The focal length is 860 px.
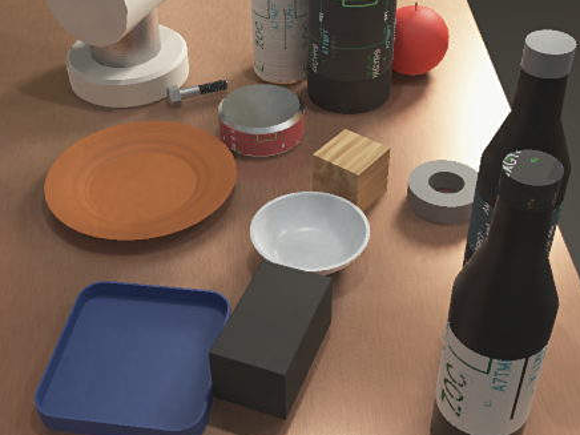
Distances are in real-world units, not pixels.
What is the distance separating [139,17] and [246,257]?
289 millimetres

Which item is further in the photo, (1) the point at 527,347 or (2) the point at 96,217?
(2) the point at 96,217

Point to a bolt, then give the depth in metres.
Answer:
[193, 91], 0.908 metres

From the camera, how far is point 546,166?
0.444 metres

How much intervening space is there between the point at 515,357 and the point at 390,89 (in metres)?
0.482

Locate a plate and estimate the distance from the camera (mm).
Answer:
(140,180), 808 mm

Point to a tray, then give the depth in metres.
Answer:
[135,363], 0.640 metres

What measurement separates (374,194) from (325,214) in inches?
2.20

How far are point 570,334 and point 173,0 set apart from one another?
2.200 feet

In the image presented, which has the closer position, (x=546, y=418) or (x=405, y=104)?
(x=546, y=418)

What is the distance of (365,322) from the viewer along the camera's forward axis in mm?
674

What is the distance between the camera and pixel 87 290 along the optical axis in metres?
0.684

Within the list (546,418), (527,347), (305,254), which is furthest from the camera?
(305,254)

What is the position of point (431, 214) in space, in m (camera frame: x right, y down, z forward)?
(0.124, -0.002, 0.760)

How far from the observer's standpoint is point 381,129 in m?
0.871

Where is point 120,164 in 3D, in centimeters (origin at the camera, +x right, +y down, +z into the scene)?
(-16.5, -5.2, 82.7)

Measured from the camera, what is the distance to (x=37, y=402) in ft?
1.964

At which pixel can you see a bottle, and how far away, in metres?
(499, 322), 0.481 metres

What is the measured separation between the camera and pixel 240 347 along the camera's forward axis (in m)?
0.590

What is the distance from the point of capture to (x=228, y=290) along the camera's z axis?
702mm

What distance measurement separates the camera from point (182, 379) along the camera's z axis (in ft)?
2.063
